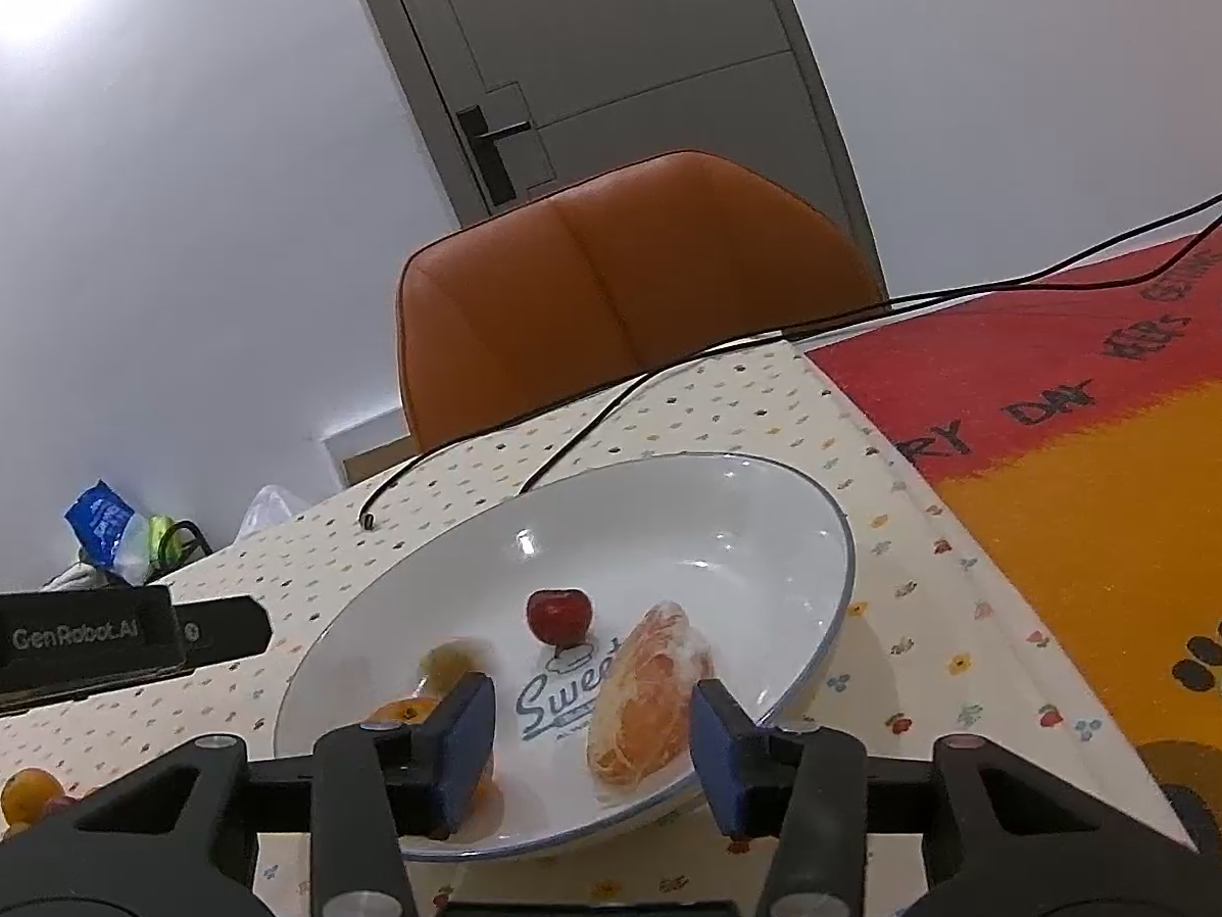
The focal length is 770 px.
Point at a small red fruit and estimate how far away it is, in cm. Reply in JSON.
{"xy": [557, 617], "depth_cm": 28.4}
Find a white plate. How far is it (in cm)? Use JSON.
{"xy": [739, 538], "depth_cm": 28.6}
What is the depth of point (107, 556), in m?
1.716
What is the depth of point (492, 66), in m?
1.488
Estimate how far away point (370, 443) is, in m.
1.815
